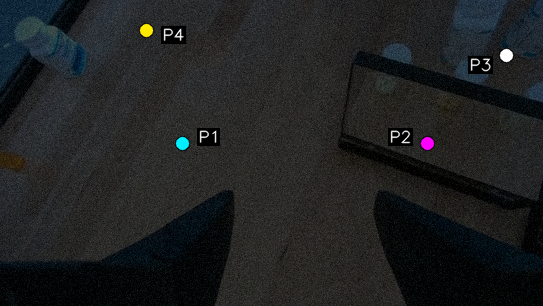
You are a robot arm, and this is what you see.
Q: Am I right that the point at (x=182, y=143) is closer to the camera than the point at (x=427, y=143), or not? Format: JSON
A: {"result": false}
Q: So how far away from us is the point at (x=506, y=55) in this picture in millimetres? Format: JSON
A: {"result_mm": 341}
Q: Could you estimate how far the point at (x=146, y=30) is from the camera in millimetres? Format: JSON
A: {"result_mm": 482}
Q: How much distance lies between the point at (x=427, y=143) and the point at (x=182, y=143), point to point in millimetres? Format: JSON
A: {"result_mm": 309}
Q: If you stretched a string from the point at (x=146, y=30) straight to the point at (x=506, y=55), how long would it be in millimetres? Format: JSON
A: {"result_mm": 510}
